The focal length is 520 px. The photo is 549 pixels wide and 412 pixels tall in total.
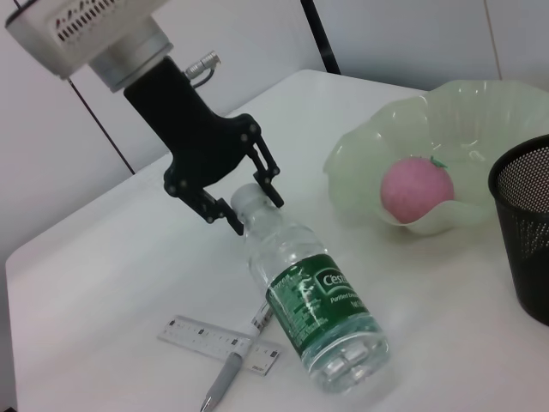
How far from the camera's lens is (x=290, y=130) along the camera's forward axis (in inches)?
29.93

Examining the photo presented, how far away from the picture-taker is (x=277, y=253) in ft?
1.250

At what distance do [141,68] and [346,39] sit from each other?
21.24 inches

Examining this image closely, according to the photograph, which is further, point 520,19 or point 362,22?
point 362,22

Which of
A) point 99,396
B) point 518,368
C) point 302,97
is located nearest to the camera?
point 518,368

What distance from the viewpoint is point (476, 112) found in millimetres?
531

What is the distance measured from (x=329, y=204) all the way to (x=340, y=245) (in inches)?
2.93

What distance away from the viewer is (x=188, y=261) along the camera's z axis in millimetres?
592

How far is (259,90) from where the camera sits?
0.930 metres

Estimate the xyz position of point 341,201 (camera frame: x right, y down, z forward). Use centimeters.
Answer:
(5.6, -0.5, 47.3)

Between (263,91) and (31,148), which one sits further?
(263,91)

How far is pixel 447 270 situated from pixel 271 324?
0.511 ft

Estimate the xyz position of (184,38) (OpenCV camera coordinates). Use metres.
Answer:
(-0.152, -0.269, 0.833)

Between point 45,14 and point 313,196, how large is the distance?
1.154 ft

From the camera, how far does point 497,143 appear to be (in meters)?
0.514

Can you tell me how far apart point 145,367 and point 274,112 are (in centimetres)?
47.8

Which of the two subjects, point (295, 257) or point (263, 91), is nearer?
point (295, 257)

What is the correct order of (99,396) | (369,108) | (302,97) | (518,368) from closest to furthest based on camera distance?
(518,368)
(99,396)
(369,108)
(302,97)

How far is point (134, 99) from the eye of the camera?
0.377m

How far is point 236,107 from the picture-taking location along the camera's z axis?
3.030 feet

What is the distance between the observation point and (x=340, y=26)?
0.823m

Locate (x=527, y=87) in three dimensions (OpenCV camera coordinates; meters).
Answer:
(0.228, -0.111, 0.483)

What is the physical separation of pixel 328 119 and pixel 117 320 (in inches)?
15.26
